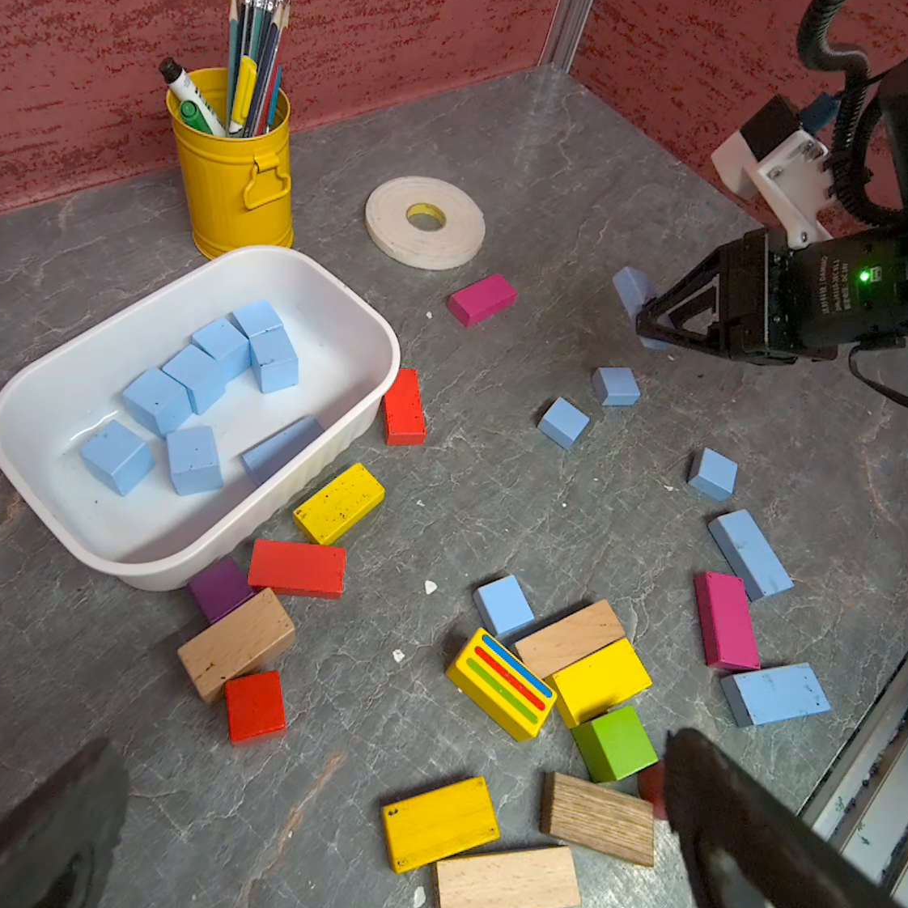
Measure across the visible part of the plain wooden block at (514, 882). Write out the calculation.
Real size ≈ 7.5 cm
Edge pixels: (437, 892), (575, 875)
Apparent size = √((575 − 437)² + (892 − 875)²) = 139 px
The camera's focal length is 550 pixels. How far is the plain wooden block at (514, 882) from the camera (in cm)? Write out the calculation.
Distance = focal length × real size / apparent size = 550 × 7.5 / 139 = 29.7 cm
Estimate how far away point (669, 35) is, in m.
0.687
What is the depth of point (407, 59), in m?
0.656
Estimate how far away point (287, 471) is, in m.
0.326
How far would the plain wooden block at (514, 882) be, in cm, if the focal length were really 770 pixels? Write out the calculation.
Distance = focal length × real size / apparent size = 770 × 7.5 / 139 = 41.5 cm
